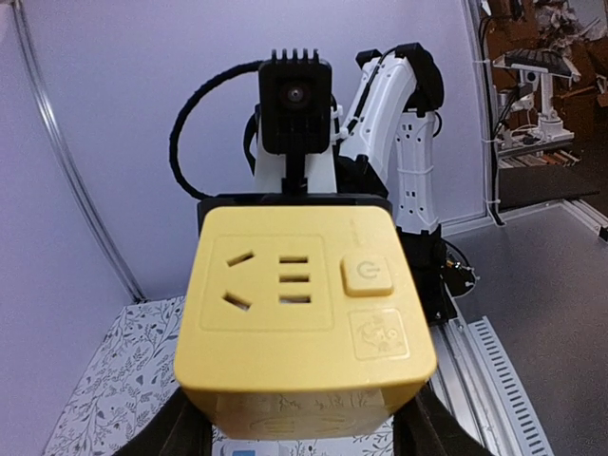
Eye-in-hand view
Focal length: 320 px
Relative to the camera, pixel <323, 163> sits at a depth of 19.2cm.
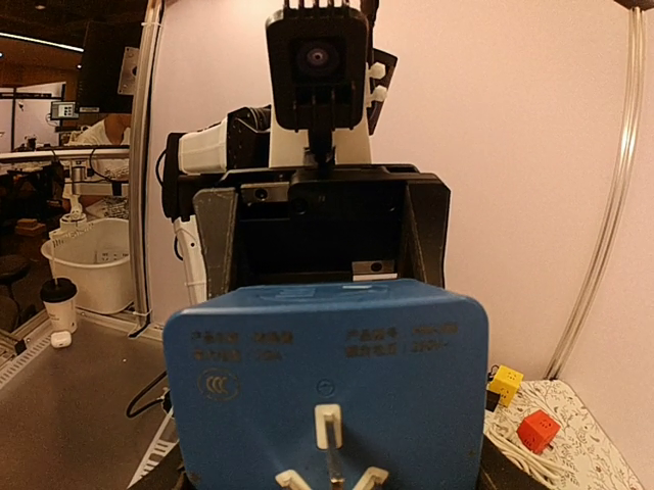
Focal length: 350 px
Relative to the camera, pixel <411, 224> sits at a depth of 13.7cm.
